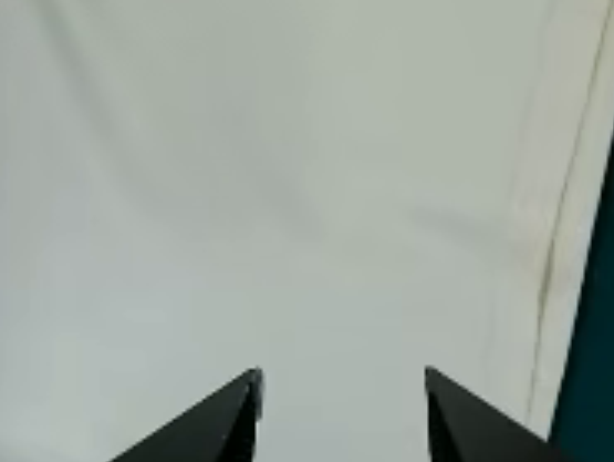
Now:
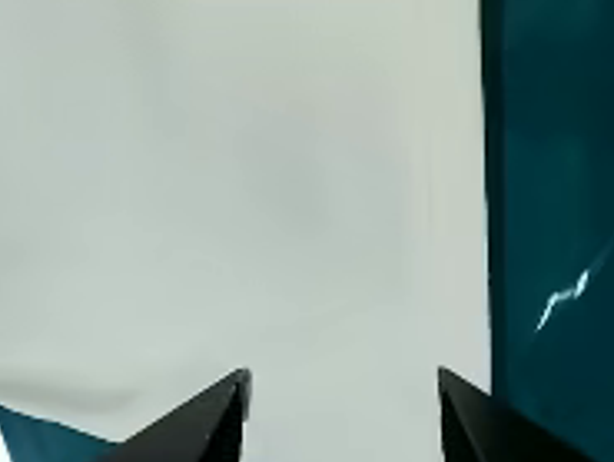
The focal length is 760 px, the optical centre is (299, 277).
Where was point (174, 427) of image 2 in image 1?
on the gripper
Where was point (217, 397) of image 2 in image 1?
on the gripper
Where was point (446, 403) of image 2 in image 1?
on the gripper
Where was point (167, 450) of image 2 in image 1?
on the gripper
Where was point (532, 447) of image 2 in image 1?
on the gripper
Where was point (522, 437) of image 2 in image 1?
on the gripper
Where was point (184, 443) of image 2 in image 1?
on the gripper
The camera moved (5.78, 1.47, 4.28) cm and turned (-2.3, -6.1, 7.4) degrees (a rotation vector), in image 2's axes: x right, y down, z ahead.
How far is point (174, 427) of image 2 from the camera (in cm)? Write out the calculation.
In image 1: it moves with the camera, so can't triangulate
Depth ~ 13.5 cm
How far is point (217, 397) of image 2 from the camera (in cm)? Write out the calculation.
In image 1: it moves with the camera, so can't triangulate
Depth ~ 15.0 cm
